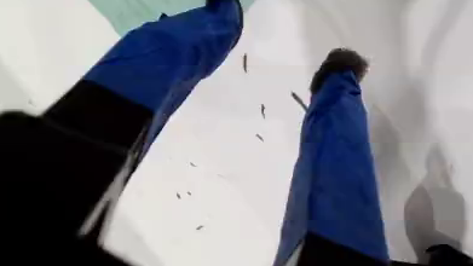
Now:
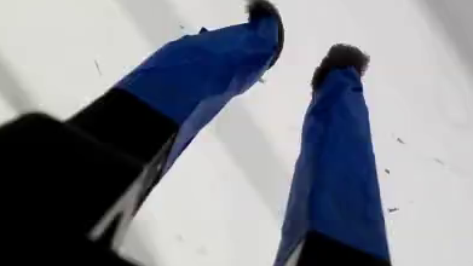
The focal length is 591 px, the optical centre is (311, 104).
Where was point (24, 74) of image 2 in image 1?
out of view
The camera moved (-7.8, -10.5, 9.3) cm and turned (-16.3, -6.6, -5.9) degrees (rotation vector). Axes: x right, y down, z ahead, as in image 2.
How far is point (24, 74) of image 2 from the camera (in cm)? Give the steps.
Same point in image 1: out of view, so can't triangulate
Depth ≈ 32.7 cm
